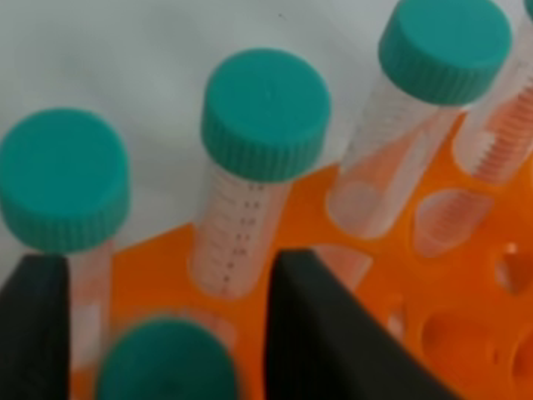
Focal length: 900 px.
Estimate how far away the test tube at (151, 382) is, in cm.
10.9
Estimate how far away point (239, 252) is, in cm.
17.2
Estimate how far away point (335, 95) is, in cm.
28.9
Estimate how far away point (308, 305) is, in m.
0.10
